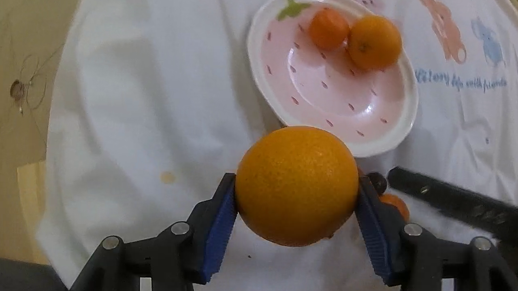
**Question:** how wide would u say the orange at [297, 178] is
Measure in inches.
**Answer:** About 2.1 in.

